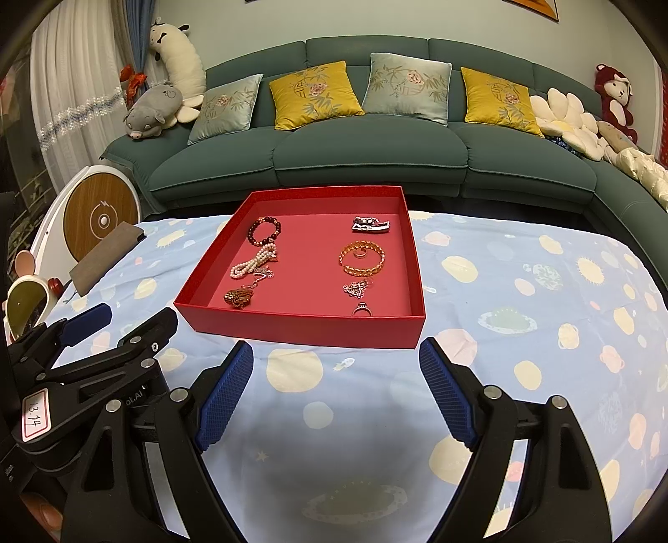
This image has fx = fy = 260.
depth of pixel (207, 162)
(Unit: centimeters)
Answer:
91.0 cm
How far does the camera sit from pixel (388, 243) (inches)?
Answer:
13.2 in
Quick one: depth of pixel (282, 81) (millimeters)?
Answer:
1049 mm
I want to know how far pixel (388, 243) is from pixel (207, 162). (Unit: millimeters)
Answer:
931 mm
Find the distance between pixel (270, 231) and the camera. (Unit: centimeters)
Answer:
38.4 cm
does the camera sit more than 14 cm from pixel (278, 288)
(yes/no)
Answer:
Yes
